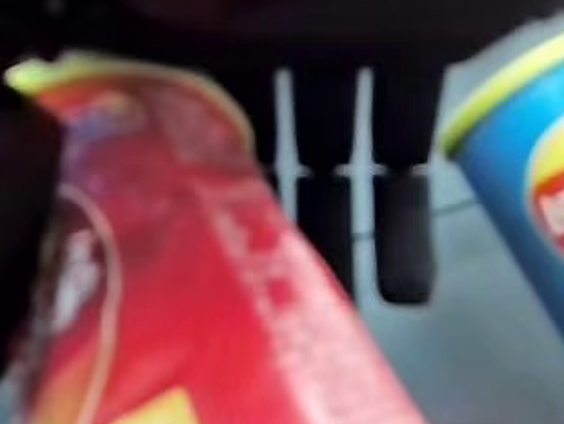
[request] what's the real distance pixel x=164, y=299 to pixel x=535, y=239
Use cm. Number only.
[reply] 15.2
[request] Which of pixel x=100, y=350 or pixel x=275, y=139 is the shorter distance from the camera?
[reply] pixel x=100, y=350
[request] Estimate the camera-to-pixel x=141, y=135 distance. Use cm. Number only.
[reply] 8.0
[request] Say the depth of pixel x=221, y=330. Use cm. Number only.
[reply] 6.4
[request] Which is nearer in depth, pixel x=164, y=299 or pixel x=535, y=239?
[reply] pixel x=164, y=299
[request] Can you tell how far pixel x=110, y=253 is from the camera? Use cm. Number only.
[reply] 7.3
